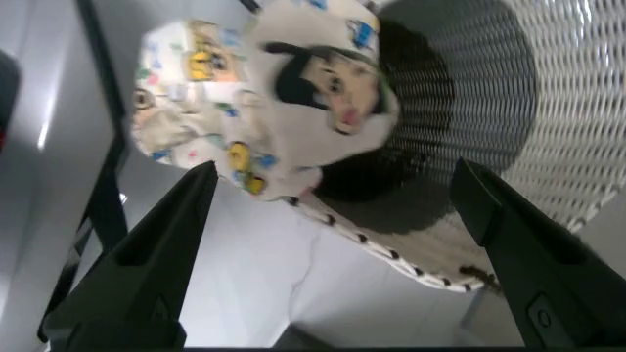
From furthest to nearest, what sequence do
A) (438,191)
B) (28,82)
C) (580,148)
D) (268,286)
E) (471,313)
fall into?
(471,313)
(268,286)
(438,191)
(580,148)
(28,82)

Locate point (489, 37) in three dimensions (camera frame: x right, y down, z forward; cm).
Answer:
(29.4, -22.4, 51.0)

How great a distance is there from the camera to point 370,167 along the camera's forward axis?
0.706 metres

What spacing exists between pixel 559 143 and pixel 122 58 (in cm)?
73.5

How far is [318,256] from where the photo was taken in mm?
774

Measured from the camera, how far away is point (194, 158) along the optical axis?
234 millimetres

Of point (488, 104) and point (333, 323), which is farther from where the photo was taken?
point (333, 323)

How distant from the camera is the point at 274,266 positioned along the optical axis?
0.736m

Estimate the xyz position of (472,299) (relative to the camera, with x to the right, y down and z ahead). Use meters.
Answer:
(0.543, 0.416, 1.037)

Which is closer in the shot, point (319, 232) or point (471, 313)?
point (319, 232)

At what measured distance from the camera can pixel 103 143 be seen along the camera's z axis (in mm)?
353

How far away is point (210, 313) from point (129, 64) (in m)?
0.538

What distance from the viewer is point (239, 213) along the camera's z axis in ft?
2.221

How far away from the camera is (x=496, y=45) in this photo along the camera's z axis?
20.31 inches

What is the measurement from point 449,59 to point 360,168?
280 millimetres

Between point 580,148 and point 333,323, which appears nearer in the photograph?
point 580,148

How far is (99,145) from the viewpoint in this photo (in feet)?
1.152

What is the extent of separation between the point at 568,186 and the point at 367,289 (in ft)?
1.838

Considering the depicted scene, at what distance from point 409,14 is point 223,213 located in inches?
20.21

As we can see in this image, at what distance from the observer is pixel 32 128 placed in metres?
0.317

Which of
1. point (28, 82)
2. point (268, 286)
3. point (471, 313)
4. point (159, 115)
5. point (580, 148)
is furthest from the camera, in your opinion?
point (471, 313)

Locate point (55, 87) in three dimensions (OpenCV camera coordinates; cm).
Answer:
(-25.8, -8.8, 31.6)

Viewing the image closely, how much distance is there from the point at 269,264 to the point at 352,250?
22.1 centimetres
